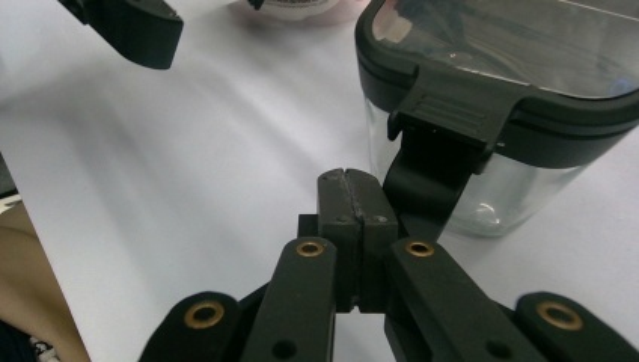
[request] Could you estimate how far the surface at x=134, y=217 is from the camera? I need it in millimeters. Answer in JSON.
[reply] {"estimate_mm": 186}
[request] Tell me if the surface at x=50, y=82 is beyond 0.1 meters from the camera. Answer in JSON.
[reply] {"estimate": true}
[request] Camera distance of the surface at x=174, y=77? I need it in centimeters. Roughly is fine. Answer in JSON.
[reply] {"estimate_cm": 23}
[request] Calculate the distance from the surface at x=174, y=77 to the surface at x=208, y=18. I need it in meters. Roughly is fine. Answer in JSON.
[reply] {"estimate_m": 0.06}
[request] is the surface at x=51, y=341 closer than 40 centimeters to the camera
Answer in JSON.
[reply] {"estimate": true}
